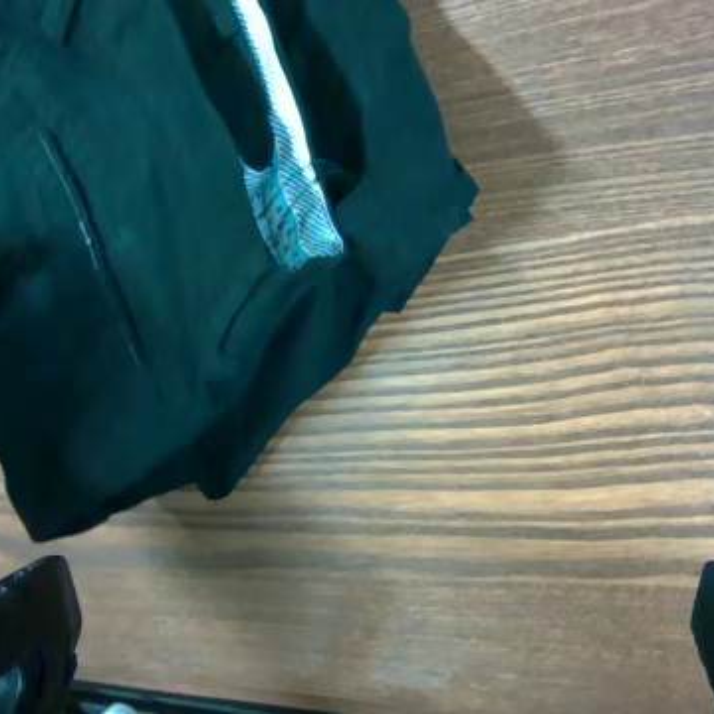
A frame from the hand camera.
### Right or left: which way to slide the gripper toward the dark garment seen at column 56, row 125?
Left

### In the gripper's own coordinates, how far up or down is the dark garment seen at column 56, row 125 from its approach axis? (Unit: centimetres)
5cm up

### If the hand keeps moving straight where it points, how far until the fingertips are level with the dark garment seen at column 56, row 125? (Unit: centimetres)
Approx. 22cm

